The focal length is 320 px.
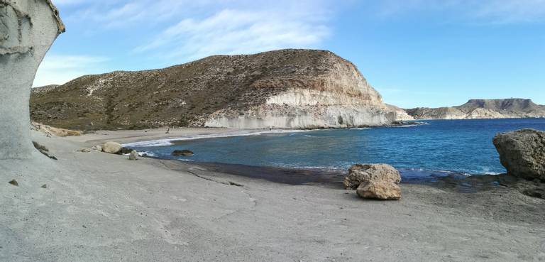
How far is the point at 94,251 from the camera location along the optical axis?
4.25 m

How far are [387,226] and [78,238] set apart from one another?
19.5 ft

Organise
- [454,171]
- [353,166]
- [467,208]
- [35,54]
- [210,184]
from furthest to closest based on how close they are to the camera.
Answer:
1. [454,171]
2. [353,166]
3. [210,184]
4. [467,208]
5. [35,54]

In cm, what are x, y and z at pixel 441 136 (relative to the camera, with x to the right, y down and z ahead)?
(2523, 85, 4838)

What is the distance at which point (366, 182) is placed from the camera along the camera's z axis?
10.9 m

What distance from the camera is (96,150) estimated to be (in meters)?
18.5

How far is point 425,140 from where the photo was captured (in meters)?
41.2

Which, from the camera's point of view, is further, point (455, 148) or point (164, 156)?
point (455, 148)

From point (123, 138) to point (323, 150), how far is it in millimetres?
24267

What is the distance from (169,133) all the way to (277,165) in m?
32.0

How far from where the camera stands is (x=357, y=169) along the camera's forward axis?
13.2 metres

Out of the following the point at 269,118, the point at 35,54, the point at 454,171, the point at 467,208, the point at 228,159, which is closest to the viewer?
the point at 35,54

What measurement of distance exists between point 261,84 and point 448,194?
209ft

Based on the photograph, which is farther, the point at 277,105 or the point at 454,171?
the point at 277,105

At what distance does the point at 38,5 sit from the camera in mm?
6957

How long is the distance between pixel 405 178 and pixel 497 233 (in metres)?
8.74

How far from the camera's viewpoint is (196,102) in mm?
73250

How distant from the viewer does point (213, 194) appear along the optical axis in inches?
372

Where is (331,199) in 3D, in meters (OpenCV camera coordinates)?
(1.89, 2.17, 10.30)

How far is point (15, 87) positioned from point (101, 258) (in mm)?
5167

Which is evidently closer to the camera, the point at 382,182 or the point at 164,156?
the point at 382,182

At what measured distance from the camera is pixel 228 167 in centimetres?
1805

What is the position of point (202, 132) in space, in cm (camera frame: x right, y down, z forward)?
(-1087, 22, 5025)
